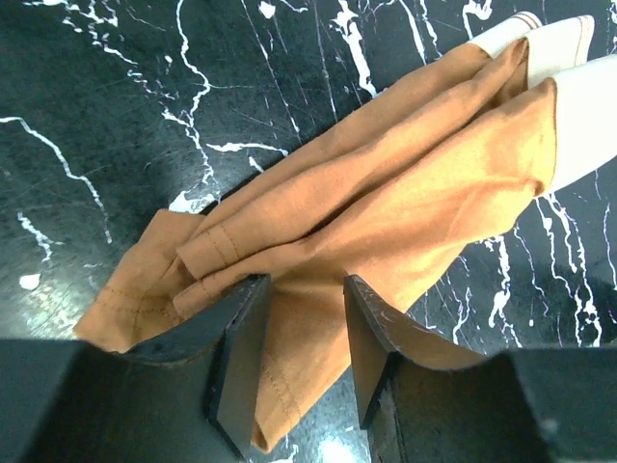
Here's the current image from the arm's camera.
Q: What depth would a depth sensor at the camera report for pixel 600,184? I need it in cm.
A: 23.8 cm.
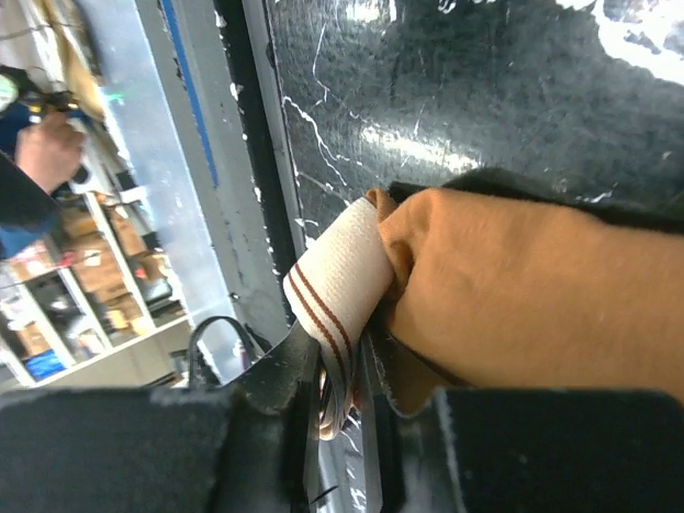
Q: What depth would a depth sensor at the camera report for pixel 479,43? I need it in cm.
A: 8.1 cm.
